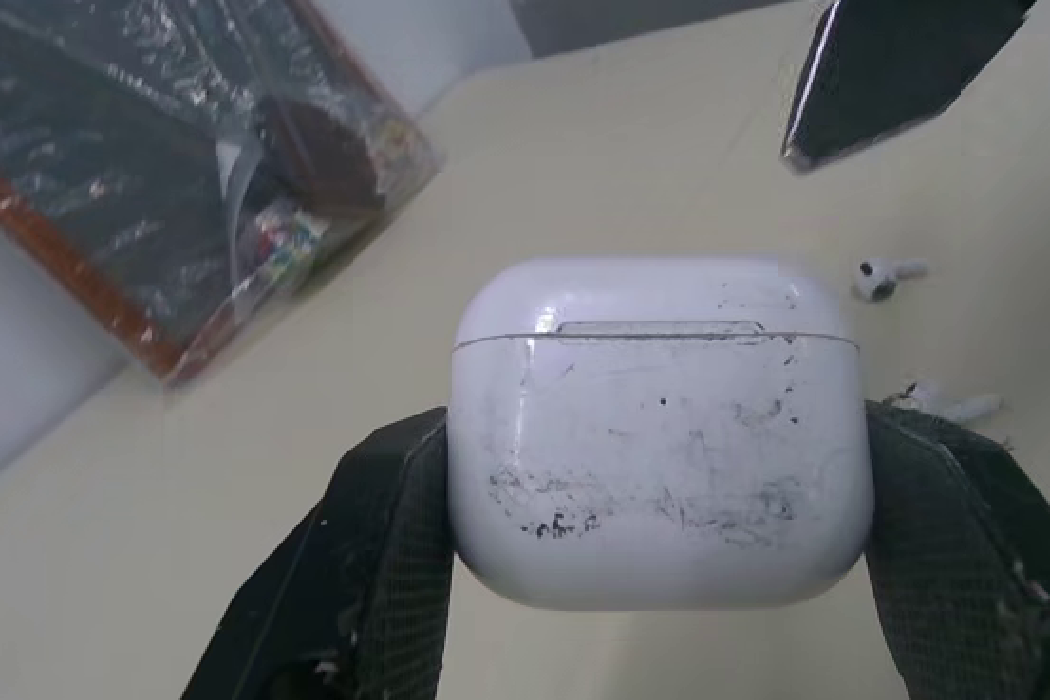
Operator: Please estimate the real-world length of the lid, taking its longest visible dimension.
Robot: ~4.5 centimeters.
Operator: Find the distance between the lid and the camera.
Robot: ~9.1 centimeters.
